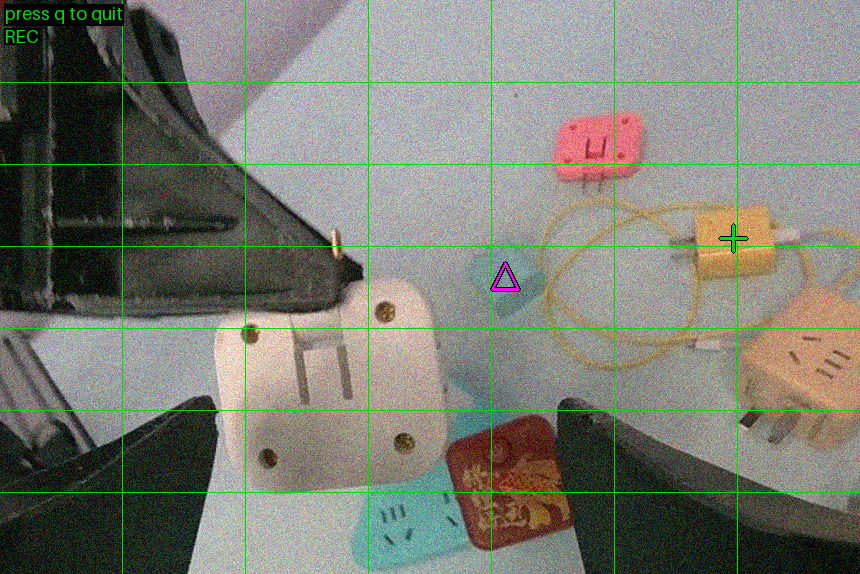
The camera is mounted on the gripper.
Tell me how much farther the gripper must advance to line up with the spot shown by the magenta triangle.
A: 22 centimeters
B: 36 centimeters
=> A
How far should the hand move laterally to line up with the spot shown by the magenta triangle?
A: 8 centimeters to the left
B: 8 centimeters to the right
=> B
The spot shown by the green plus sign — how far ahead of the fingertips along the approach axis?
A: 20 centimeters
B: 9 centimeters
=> A
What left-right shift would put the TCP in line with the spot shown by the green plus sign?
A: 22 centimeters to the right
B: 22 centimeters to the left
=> A
